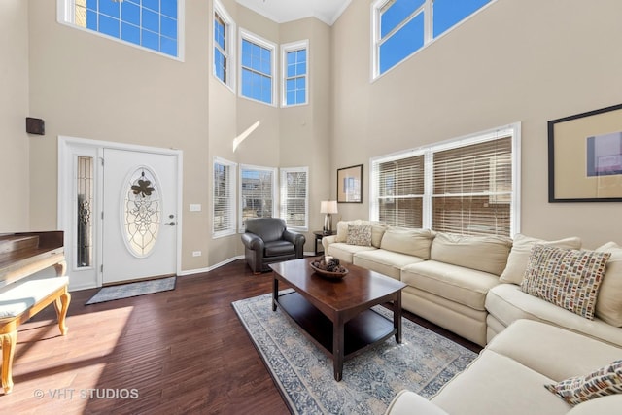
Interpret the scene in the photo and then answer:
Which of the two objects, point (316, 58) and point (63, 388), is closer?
point (63, 388)

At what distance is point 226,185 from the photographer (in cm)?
483

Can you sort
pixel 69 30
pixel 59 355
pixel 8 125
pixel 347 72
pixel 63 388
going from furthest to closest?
1. pixel 347 72
2. pixel 69 30
3. pixel 8 125
4. pixel 59 355
5. pixel 63 388

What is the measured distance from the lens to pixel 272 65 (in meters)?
5.52

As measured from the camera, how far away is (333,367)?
169 cm

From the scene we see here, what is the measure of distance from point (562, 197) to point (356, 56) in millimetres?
4282

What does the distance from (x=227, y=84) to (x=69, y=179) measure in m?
3.20

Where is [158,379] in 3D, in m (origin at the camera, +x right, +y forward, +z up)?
(-1.11, 1.66, -1.26)

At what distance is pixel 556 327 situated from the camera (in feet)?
4.83

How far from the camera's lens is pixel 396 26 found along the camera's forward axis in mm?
4062

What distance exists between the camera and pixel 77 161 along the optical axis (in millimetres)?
3170

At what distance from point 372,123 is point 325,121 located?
4.69ft

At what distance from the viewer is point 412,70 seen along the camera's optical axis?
3658 mm

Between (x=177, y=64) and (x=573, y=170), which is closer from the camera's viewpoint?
(x=573, y=170)

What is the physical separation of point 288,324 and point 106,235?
3.03 meters

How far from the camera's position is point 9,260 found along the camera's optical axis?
1.85 metres

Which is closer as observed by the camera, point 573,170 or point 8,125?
point 573,170

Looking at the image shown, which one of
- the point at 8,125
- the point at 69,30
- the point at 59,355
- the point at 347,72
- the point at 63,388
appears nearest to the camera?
the point at 63,388

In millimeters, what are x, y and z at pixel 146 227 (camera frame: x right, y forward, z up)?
(-2620, 3609, -325)

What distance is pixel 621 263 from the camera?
151cm

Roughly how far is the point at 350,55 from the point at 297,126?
1869 mm

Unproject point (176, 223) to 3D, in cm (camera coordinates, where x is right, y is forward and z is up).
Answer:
(-227, 382, -26)

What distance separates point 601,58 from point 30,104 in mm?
6245
